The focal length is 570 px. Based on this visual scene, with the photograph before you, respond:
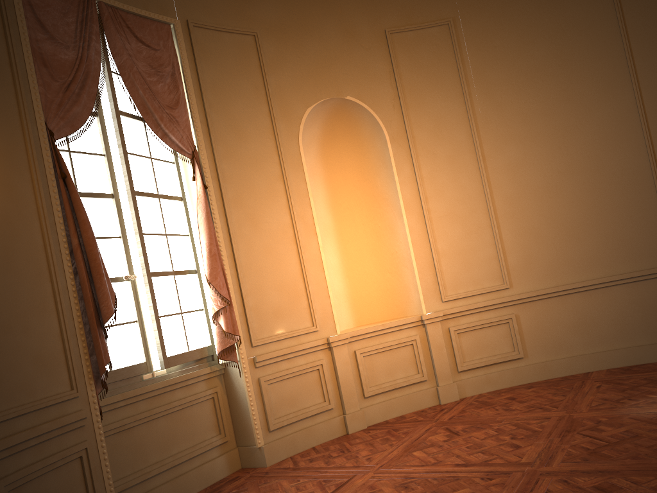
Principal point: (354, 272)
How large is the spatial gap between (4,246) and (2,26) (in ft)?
4.55

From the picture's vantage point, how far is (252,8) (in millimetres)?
5271

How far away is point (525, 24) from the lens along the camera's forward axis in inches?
226

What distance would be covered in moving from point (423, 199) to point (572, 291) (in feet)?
5.73

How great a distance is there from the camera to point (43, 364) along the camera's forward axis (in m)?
3.19

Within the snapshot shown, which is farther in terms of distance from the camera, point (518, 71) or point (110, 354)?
point (518, 71)

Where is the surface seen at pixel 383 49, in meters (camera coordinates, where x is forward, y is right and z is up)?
(5.76, 0.29, 2.26)

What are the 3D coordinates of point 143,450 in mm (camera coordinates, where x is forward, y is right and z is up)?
(4017, -1492, -1253)

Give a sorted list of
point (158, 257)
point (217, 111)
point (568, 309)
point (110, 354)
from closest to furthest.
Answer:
point (110, 354) < point (158, 257) < point (217, 111) < point (568, 309)

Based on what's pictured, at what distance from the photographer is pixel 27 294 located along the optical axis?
318cm

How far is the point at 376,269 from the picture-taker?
595 centimetres

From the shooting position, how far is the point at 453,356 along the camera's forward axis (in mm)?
5667

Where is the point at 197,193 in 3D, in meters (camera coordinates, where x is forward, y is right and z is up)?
(4.61, -1.28, 0.64)

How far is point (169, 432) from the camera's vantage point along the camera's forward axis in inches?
166

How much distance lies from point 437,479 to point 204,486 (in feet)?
6.22

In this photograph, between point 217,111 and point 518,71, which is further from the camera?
point 518,71

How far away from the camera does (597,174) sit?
560 centimetres

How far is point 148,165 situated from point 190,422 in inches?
79.9

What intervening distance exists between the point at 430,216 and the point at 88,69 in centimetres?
326

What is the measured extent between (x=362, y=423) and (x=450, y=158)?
276cm

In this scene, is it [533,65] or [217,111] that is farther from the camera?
[533,65]

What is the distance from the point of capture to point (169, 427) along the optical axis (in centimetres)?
424

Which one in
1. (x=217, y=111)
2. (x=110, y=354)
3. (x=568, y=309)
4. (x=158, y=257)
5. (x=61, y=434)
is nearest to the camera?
(x=61, y=434)
